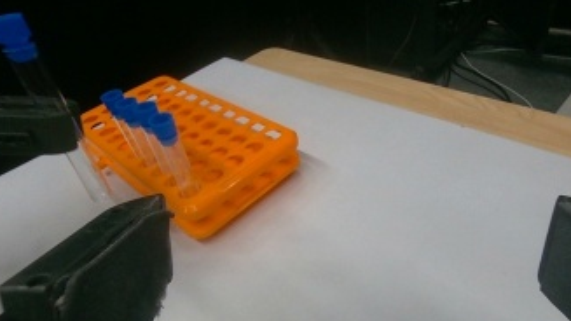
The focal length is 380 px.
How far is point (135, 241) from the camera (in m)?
0.071
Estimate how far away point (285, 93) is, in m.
0.492
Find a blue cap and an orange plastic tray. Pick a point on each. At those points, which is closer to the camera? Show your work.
Blue cap: pixel (6, 27), depth ≈ 19.1 cm
Orange plastic tray: pixel (240, 147), depth ≈ 33.3 cm
Compare the depths: 19.1 < 33.3
Closer to the camera: blue cap
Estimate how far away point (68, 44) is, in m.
0.897
